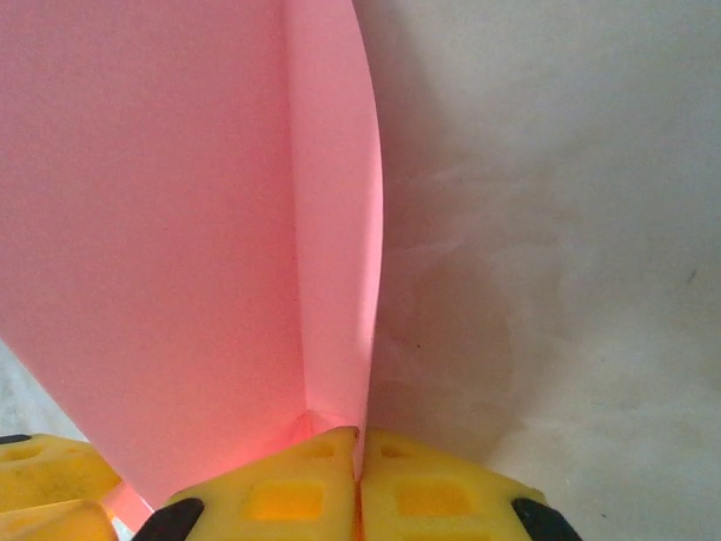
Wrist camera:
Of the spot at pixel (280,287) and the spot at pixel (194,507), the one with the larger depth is the spot at pixel (280,287).
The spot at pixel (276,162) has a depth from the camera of 10.0 cm.
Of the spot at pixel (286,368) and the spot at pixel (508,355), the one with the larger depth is the spot at pixel (286,368).
